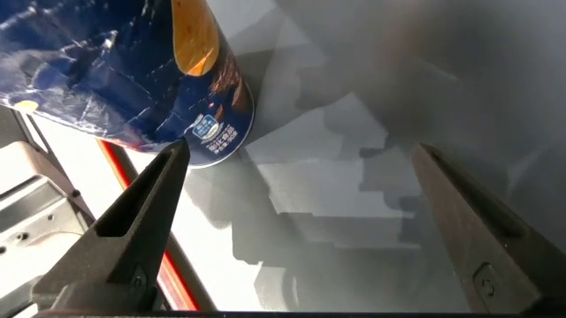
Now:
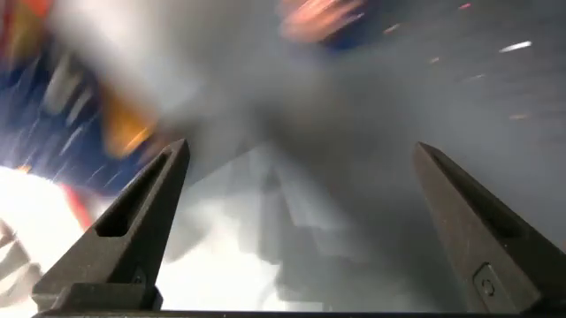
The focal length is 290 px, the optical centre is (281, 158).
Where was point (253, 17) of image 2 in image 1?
out of view
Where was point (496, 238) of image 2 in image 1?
on the gripper
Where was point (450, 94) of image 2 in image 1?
out of view
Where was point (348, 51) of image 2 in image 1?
out of view
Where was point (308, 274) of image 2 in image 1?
[387, 242]
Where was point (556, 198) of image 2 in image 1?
out of view
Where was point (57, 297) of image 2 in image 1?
on the gripper
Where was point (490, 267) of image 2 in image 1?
on the gripper
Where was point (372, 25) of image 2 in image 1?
out of view
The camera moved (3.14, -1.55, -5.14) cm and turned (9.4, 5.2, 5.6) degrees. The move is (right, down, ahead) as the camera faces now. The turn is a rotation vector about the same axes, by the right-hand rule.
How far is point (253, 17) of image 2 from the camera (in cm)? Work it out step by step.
Same point in image 1: out of view, so can't triangulate
Depth: about 26.2 cm
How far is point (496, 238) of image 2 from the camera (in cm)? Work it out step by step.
Same point in image 1: it moves with the camera, so can't triangulate
Depth: about 7.3 cm
